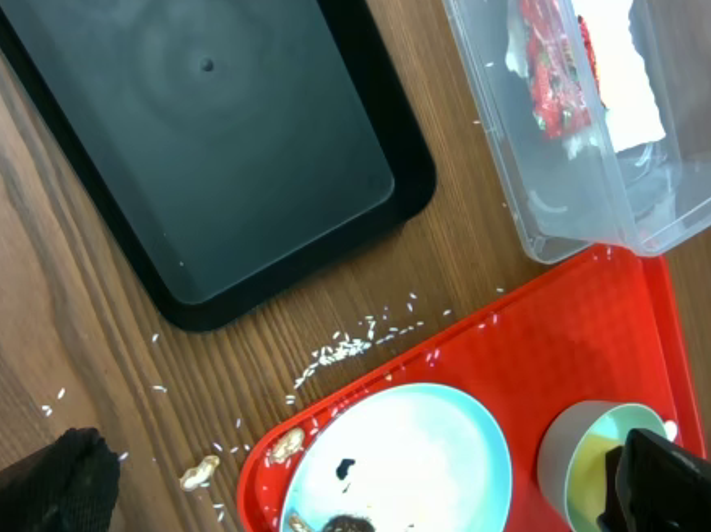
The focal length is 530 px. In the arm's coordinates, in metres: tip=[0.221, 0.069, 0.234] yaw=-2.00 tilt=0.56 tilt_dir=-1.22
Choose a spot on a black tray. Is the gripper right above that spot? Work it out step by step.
Black tray: at (231, 122)
Going straight down, the gripper lands at: (197, 296)
Offset right in the image ~ 0.021 m
Offset up in the image ~ 0.106 m
Image right, in the arm's axes = (cos(yaw), sin(yaw)) = (cos(-2.00), sin(-2.00)) = (-0.416, -0.909)
Image up, in the arm's axes = (-sin(yaw), cos(yaw)) = (0.909, -0.416)
Move = offset right * image right + offset up * image up = 0.021 * (-0.416, -0.909) + 0.106 * (0.909, -0.416) = (0.088, -0.063) m
Target = tip + move = (0.221, 0.069) + (0.088, -0.063) = (0.309, 0.006) m
Distance to move = sqrt(0.088**2 + (-0.063)**2) = 0.108 m
Lined up (within 0.02 m)? 0.108 >= 0.02, so no
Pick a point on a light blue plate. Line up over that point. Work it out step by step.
Light blue plate: at (419, 433)
Going straight down, the gripper lands at: (197, 296)
Offset right in the image ~ 0.154 m
Offset up in the image ~ -0.106 m
Image right, in the arm's axes = (cos(yaw), sin(yaw)) = (cos(-2.00), sin(-2.00)) = (-0.416, -0.909)
Image up, in the arm's axes = (-sin(yaw), cos(yaw)) = (0.909, -0.416)
Move = offset right * image right + offset up * image up = 0.154 * (-0.416, -0.909) + (-0.106) * (0.909, -0.416) = (-0.160, -0.096) m
Target = tip + move = (0.221, 0.069) + (-0.160, -0.096) = (0.061, -0.027) m
Distance to move = sqrt((-0.160)**2 + (-0.096)**2) = 0.187 m
Lined up before moving (within 0.02 m)? 0.187 >= 0.02, so no
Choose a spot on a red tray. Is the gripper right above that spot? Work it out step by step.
Red tray: at (573, 341)
Going straight down, the gripper lands at: (197, 296)
Offset right in the image ~ 0.307 m
Offset up in the image ~ -0.051 m
Image right, in the arm's axes = (cos(yaw), sin(yaw)) = (cos(-2.00), sin(-2.00)) = (-0.416, -0.909)
Image up, in the arm's axes = (-sin(yaw), cos(yaw)) = (0.909, -0.416)
Move = offset right * image right + offset up * image up = 0.307 * (-0.416, -0.909) + (-0.051) * (0.909, -0.416) = (-0.174, -0.258) m
Target = tip + move = (0.221, 0.069) + (-0.174, -0.258) = (0.047, -0.189) m
Distance to move = sqrt((-0.174)**2 + (-0.258)**2) = 0.311 m
Lined up (within 0.02 m)? 0.311 >= 0.02, so no
